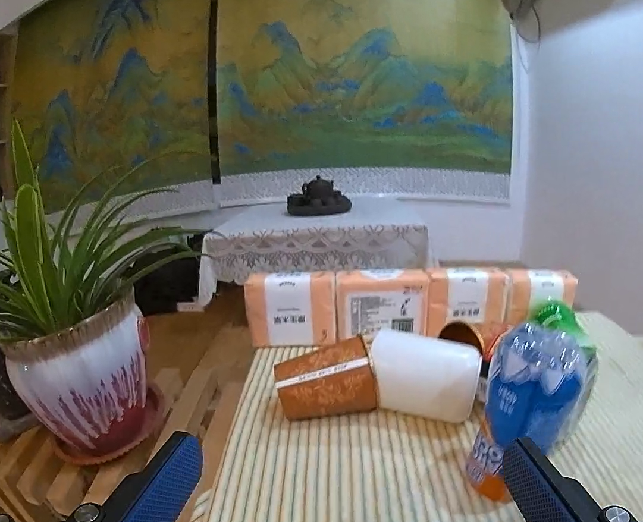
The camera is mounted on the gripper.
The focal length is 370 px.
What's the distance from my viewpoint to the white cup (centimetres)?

28.4 centimetres

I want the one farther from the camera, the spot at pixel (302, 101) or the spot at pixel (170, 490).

The spot at pixel (302, 101)

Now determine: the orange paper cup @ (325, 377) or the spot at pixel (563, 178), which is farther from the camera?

The spot at pixel (563, 178)

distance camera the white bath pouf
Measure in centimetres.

I'd need a view that shows the white bath pouf, and this one doesn't.

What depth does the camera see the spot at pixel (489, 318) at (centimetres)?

44.6 centimetres

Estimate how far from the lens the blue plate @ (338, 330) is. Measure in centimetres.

I don't see the blue plate anywhere in the frame.

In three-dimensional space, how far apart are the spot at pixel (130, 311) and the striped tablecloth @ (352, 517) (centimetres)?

25.9 centimetres

